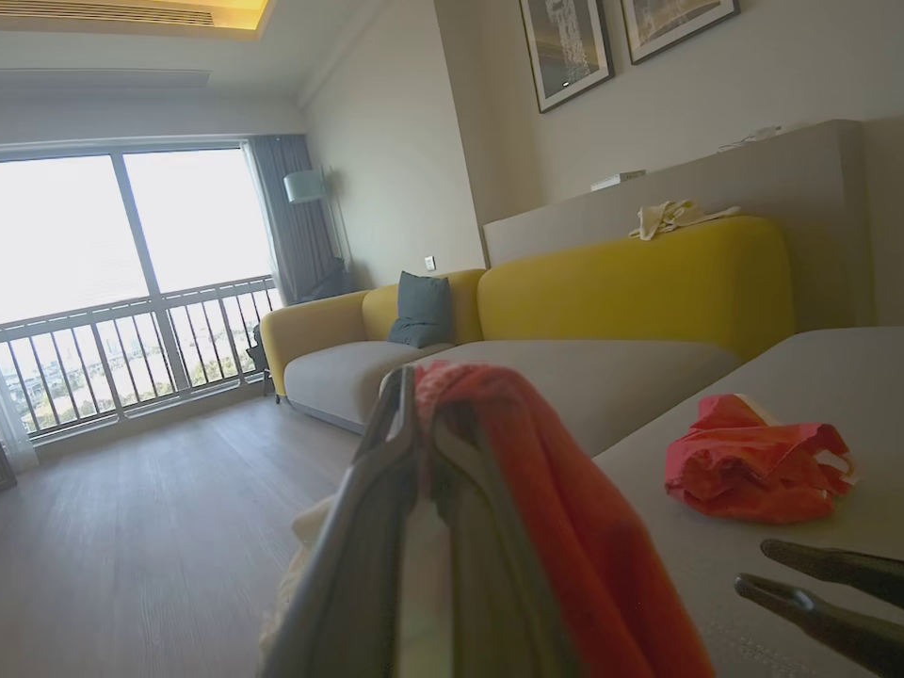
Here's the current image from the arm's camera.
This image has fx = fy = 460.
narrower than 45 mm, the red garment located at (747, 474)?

No

